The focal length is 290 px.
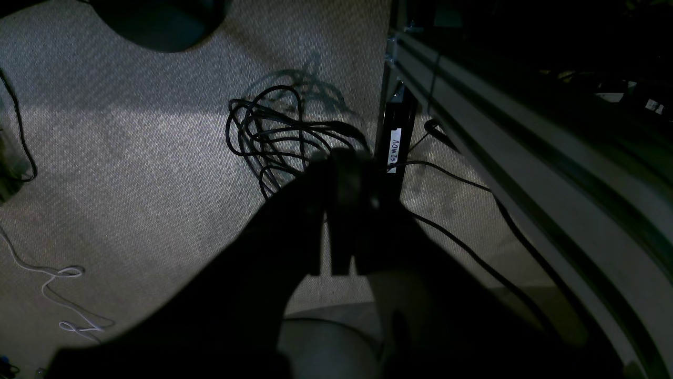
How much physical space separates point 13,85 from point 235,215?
55.6 centimetres

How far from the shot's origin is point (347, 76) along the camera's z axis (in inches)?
23.88

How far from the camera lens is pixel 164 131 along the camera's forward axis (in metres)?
0.67

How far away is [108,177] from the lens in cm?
74.3

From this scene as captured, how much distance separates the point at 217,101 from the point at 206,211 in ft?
1.05

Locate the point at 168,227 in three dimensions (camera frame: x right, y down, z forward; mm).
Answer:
(-508, 103, 834)

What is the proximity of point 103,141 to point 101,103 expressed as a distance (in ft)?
0.32

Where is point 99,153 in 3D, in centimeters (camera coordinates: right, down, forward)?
(-60.6, -9.7, 70.5)

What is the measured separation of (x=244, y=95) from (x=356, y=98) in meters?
0.25

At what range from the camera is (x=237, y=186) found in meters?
0.76

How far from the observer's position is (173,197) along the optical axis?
2.543 ft

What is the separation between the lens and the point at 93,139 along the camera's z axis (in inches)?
26.95

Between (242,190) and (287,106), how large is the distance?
262 millimetres

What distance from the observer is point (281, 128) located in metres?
0.68

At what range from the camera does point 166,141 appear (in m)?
0.69

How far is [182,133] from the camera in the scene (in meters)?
0.68

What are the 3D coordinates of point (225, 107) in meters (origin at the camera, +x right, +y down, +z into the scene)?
(-0.261, -0.191, 0.642)

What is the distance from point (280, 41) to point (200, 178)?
0.40 metres
